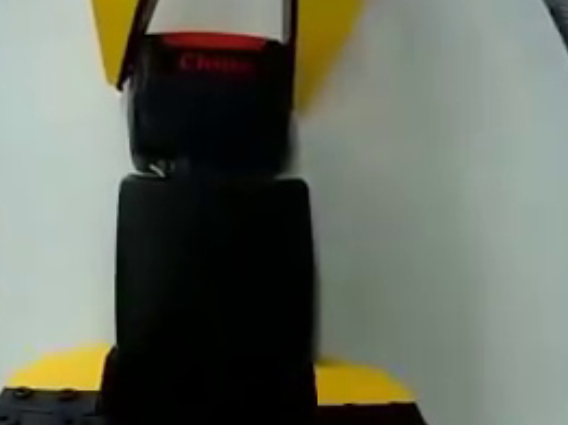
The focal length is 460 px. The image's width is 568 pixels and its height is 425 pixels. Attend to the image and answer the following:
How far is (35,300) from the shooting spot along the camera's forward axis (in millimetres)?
120

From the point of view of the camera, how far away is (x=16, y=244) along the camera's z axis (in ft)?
0.404

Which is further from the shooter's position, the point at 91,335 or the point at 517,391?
the point at 517,391

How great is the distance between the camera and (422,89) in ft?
0.561

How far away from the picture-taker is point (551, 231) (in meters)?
0.166

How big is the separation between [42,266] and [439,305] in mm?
127

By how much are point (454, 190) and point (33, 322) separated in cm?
14.7

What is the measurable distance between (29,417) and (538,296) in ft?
0.553

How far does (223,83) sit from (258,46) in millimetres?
17

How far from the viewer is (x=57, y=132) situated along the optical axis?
13.6 cm

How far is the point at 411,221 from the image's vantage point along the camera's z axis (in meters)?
0.154

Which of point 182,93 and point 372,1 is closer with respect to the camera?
point 182,93

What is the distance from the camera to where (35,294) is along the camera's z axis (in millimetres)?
121

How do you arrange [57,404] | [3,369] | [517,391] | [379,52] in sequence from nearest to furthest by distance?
[57,404] → [3,369] → [517,391] → [379,52]

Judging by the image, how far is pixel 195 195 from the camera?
0.110 m

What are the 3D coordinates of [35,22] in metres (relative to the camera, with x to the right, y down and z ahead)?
(-0.094, -0.071, 0.145)

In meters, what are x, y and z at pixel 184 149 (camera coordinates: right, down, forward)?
(-0.028, -0.018, 0.126)

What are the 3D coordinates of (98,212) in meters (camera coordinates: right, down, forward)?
(-0.056, 0.001, 0.132)

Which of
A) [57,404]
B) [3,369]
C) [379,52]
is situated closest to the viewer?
[57,404]

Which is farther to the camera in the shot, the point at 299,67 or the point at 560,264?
the point at 560,264

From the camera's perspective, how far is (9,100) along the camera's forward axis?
0.135 metres

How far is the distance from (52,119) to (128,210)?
2.25 inches

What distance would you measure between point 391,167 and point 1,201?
13.2 centimetres
